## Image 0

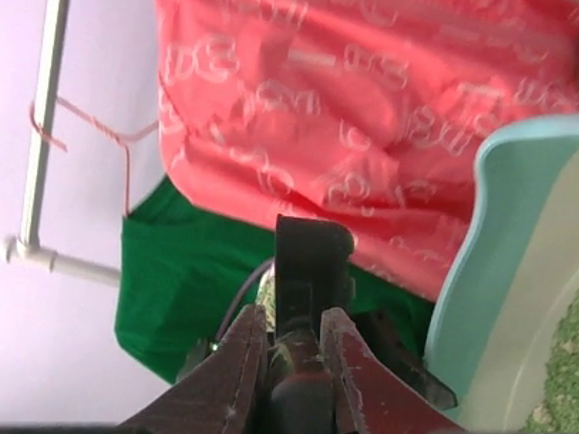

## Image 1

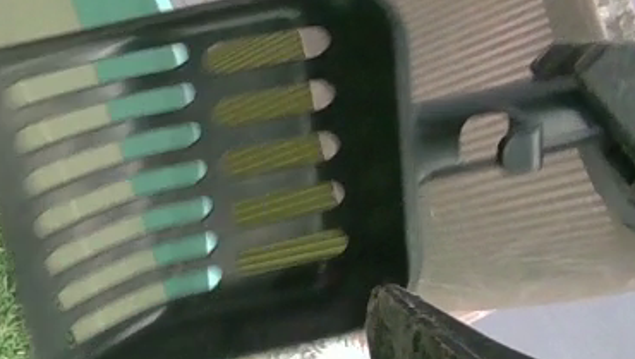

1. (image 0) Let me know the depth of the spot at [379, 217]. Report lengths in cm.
56.8 cm.
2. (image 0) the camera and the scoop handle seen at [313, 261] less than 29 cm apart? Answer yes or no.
Yes.
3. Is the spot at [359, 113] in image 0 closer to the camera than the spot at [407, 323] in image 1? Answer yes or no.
No.
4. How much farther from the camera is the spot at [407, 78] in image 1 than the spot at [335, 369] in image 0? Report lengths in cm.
10.3 cm.
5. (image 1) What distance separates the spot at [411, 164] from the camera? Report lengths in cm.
21.1 cm.
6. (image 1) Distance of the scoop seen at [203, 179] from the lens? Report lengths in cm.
20.9 cm.
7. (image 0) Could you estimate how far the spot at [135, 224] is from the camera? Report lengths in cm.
65.5 cm.
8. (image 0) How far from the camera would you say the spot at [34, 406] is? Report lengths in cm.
96.5 cm.
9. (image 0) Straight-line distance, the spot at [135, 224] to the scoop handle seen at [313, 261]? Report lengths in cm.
48.3 cm.
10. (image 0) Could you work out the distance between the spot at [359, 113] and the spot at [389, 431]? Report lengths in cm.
51.4 cm.
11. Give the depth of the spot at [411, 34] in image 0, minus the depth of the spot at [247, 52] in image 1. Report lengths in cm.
36.4 cm.
